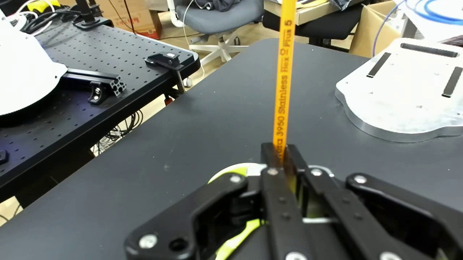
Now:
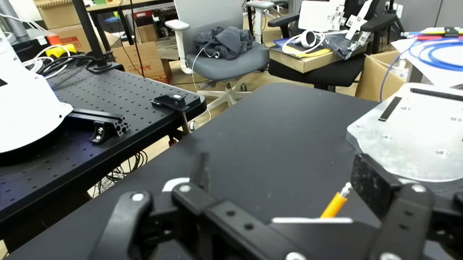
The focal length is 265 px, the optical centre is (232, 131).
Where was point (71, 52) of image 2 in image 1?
[54, 6]
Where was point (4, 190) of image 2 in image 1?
[13, 150]
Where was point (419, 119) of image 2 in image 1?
[405, 75]
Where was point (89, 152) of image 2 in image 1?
[89, 112]
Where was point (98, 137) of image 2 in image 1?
[96, 97]
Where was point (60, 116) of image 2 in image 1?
[55, 77]
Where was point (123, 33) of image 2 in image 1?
out of view
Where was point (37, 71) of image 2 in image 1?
[22, 28]
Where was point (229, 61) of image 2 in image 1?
[222, 13]
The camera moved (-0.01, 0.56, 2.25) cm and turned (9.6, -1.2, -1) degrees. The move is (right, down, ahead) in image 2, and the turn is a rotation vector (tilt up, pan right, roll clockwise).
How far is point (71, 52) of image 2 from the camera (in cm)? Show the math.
In image 1: (54, 6)
Lens distortion: small
Corrected for the turn = (54, 6) rotated by (-9.6, 1.2, 1) degrees = (74, 55)
Shift in x = 74 - 71 = 3 px, too small to triangulate
Estimated depth ~ 98.4 cm
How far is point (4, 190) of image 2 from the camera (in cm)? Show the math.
In image 1: (13, 150)
Lens distortion: small
Corrected for the turn = (13, 150) rotated by (-9.6, 1.2, 1) degrees = (16, 191)
Shift in x = 16 - 4 = 12 px
Pixels from centre = 16 - 232 = -216 px
Depth = (focal length * move right - pixels from centre * move ahead) / shift = (265 * (-0.01) - (-216) * 2.25) / 12 = (-2.65 - (-486)) / 12 = 483.35 / 12 = 40.3 cm
